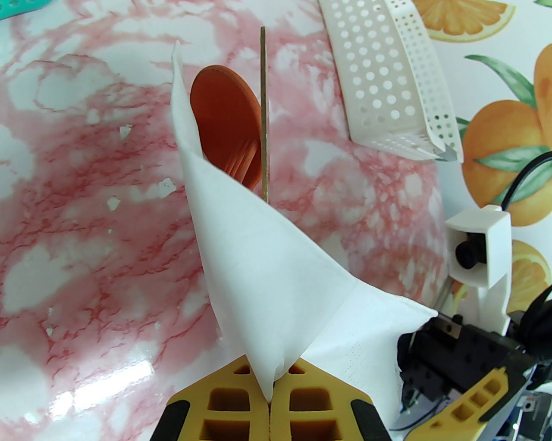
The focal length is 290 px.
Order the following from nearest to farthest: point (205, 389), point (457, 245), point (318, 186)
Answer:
point (205, 389), point (457, 245), point (318, 186)

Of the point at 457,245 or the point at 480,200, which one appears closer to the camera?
the point at 457,245

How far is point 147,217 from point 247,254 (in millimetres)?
86

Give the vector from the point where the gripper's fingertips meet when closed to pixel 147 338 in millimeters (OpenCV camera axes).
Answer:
(-56, 14, 38)

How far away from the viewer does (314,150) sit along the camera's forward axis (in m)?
0.228

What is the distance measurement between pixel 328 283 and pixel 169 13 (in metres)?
0.185

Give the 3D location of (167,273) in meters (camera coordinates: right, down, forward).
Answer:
(-0.052, 0.027, 0.141)

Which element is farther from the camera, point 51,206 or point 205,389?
point 51,206

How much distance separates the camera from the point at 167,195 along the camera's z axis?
14.4 cm

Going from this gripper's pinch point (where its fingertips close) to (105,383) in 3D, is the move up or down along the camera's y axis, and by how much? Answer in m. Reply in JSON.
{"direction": "down", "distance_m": 0.035}

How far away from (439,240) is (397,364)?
14.14 inches

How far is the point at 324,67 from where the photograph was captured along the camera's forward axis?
0.252m

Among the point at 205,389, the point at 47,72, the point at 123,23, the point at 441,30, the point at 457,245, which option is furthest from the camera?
the point at 441,30

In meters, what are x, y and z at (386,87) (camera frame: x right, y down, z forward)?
(0.106, -0.121, 0.224)

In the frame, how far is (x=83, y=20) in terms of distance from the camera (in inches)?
4.10

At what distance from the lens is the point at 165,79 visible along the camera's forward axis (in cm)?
14.4

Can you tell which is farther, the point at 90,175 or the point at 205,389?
the point at 90,175

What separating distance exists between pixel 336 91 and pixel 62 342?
29.5 centimetres

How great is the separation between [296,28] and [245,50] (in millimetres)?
85

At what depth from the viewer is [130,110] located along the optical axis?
0.130 meters

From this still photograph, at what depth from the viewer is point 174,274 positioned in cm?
14.4

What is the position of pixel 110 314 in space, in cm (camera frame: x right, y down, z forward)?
(-7.6, 4.4, 11.8)

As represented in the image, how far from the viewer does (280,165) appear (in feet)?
0.660

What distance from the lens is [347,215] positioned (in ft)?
0.839

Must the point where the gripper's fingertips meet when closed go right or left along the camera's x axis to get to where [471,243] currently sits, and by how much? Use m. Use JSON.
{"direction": "right", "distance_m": 0.128}

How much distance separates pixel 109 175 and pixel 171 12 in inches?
4.66

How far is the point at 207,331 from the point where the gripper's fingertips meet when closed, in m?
0.071
